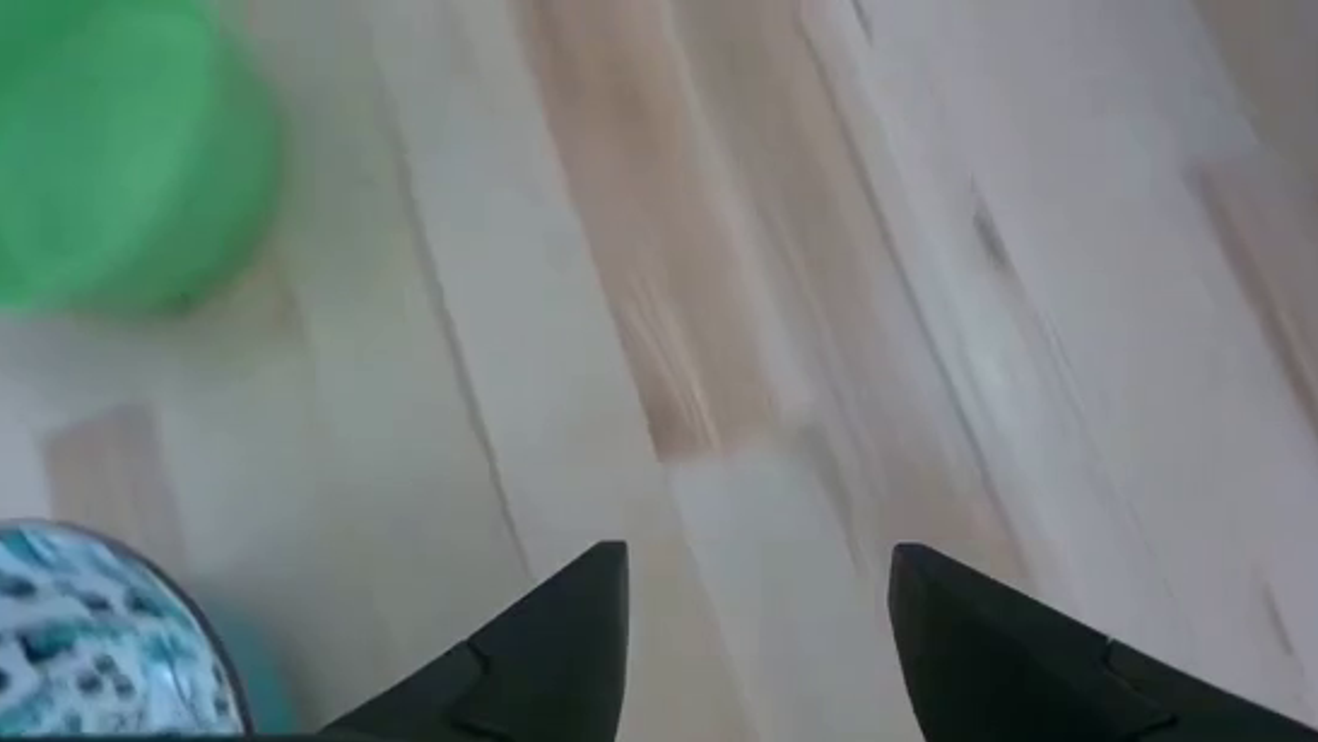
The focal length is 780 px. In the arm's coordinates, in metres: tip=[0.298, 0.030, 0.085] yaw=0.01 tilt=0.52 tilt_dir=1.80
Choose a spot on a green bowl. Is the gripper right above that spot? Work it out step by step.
Green bowl: at (95, 160)
Spot straight below the gripper: (772, 565)
Gap right in the picture ≈ -0.207 m
Gap up in the picture ≈ 0.123 m
Picture right, in the arm's axes = (cos(yaw), sin(yaw)) = (cos(0.01), sin(0.01)) = (1.000, 0.010)
Picture up, in the arm's axes = (-sin(yaw), cos(yaw)) = (-0.010, 1.000)
Move = gap right × picture right + gap up × picture up = -0.207 × (1.000, 0.010) + 0.123 × (-0.010, 1.000) = (-0.208, 0.121) m
Target = tip + move = (0.298, 0.030) + (-0.208, 0.121) = (0.090, 0.151) m
Distance to move = √((-0.208)² + 0.121²) = 0.241 m
Lined up (within 0.02 m)? 0.241 ≥ 0.02, so no
